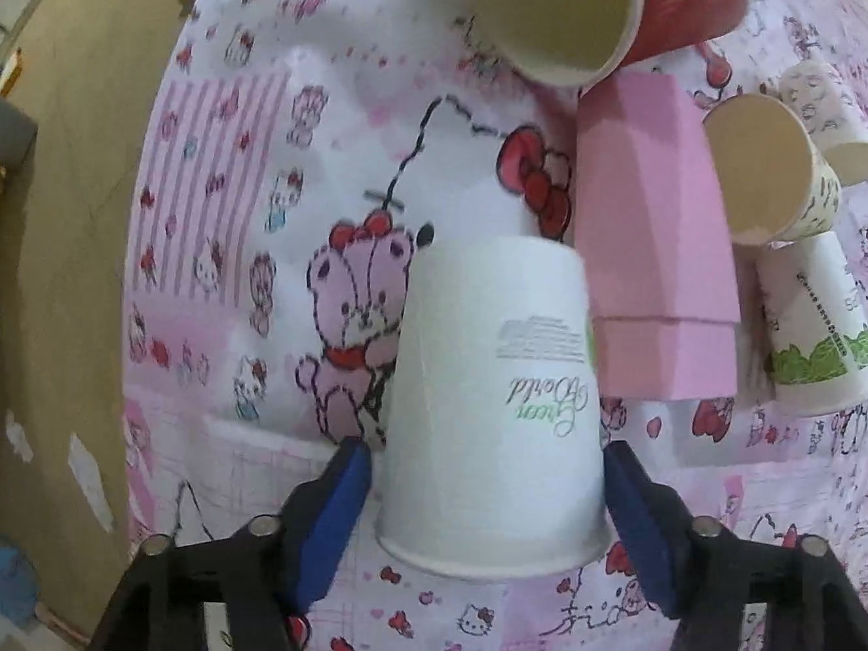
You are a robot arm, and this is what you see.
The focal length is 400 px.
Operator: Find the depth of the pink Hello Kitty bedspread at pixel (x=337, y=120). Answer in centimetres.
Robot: 13.2 cm.
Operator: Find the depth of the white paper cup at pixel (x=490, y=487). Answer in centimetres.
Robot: 8.2 cm.
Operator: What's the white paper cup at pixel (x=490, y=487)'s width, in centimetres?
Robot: 5.3 cm.
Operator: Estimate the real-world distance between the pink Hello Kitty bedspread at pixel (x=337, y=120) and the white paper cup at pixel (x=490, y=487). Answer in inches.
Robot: 5.5 in.
